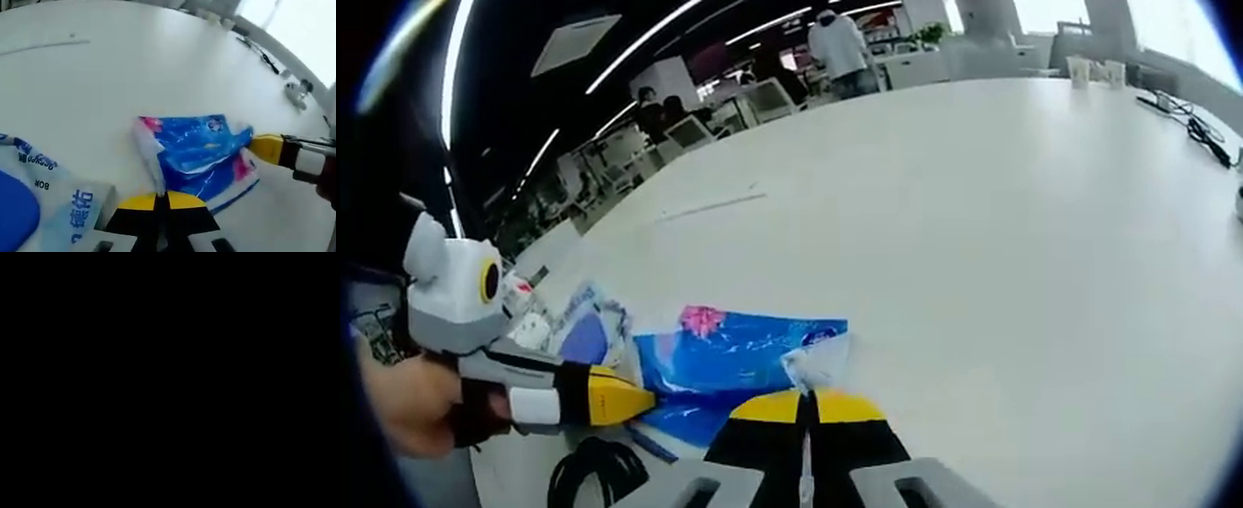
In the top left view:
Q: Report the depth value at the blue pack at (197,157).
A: 13.9cm
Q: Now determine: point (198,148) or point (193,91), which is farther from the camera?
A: Point (193,91)
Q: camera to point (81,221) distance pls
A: 8.3cm
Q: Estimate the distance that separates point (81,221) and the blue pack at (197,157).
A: 10.7cm
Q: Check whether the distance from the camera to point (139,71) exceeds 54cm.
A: No
